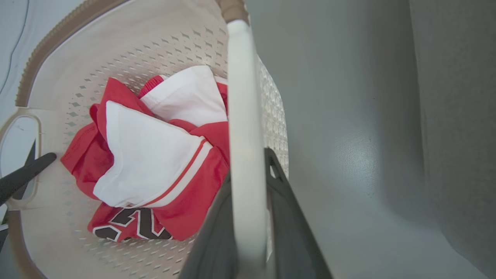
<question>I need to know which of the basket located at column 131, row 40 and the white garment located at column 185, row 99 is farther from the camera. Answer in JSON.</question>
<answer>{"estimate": "white garment"}</answer>
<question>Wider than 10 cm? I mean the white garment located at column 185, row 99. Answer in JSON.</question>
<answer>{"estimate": false}</answer>
